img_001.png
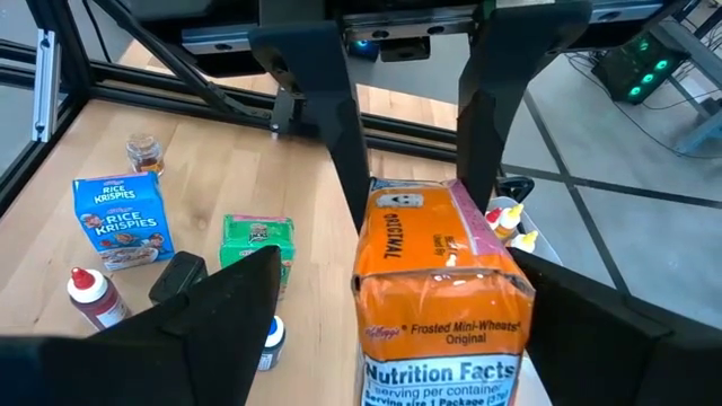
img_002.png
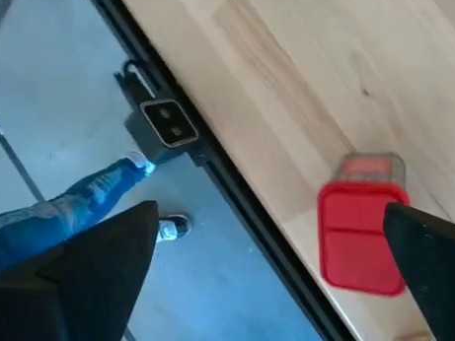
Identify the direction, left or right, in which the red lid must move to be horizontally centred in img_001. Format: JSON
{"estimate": "right"}
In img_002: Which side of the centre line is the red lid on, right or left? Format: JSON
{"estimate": "right"}
